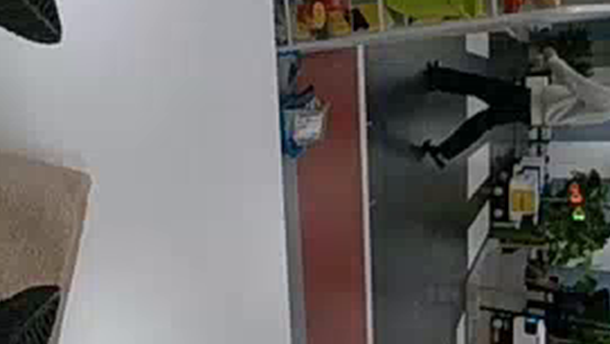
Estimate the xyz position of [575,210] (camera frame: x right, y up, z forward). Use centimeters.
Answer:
(434.5, -61.8, 838.4)

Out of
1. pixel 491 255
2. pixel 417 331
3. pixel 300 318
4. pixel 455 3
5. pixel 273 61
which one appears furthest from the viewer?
pixel 491 255

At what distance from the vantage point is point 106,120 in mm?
333

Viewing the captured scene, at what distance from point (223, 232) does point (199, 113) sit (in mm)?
115

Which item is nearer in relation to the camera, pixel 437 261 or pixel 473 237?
pixel 437 261

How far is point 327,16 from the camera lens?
1488 mm

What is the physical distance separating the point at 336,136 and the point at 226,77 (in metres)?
2.338

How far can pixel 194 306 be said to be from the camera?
42.0 cm

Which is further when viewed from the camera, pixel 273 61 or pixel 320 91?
pixel 320 91

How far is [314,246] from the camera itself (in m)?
2.551

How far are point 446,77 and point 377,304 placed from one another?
2789 mm

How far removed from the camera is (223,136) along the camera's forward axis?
44.9 cm

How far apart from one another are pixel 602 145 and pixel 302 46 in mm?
13341

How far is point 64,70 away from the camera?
0.989 feet

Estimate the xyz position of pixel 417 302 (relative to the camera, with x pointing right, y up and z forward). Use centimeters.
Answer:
(95.5, -112.5, 434.0)

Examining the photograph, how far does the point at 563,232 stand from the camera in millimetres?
8239

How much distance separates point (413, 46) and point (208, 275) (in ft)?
12.966

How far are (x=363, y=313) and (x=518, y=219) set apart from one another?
6016 millimetres

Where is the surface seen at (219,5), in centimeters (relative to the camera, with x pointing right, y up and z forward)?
(-7.9, 15.2, 43.7)

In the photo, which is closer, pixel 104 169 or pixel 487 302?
pixel 104 169

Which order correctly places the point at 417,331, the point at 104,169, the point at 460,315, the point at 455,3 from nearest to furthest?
the point at 104,169, the point at 455,3, the point at 417,331, the point at 460,315

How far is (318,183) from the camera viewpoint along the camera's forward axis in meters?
2.589

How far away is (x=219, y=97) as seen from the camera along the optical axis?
1.447 feet
